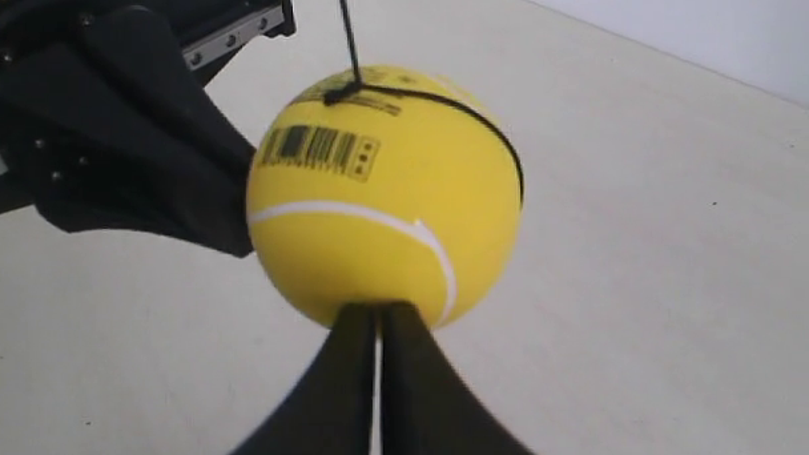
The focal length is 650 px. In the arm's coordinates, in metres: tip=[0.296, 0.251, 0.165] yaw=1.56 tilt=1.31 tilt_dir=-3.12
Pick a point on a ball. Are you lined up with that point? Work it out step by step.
Ball: at (385, 210)
Going straight down, the gripper lands at: (382, 350)
Gap right in the image ≈ 0.004 m
Gap up in the image ≈ 0.007 m
Image right, in the arm's axes = (cos(yaw), sin(yaw)) = (cos(1.56), sin(1.56)) = (0.011, 1.000)
Image up, in the arm's axes = (-sin(yaw), cos(yaw)) = (-1.000, 0.011)
Move = gap right × image right + gap up × image up = 0.004 × (0.011, 1.000) + 0.007 × (-1.000, 0.011) = (-0.007, 0.004) m
Target = tip + move = (0.296, 0.251) + (-0.007, 0.004) = (0.289, 0.255) m
Distance to move = √((-0.007)² + 0.004²) = 0.008 m
Lined up (within 0.02 m)? 0.008 < 0.02, so yes
